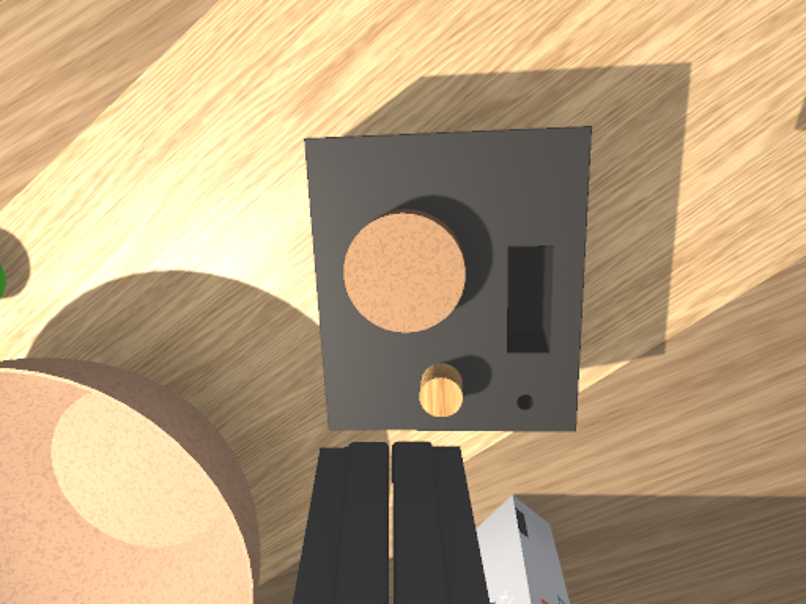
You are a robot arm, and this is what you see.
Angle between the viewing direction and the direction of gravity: 17°
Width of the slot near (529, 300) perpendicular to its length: 1.8 cm
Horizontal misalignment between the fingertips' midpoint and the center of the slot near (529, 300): 4.5 cm
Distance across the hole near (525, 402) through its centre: 0.7 cm
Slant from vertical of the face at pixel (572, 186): 90°
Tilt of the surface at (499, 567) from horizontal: 90°
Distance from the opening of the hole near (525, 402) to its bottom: 0.8 cm
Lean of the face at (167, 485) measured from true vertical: 90°
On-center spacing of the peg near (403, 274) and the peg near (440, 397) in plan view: 5.4 cm
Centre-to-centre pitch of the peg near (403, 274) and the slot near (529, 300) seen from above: 5.3 cm
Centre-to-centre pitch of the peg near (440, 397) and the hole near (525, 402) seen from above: 3.8 cm
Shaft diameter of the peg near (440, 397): 1.8 cm
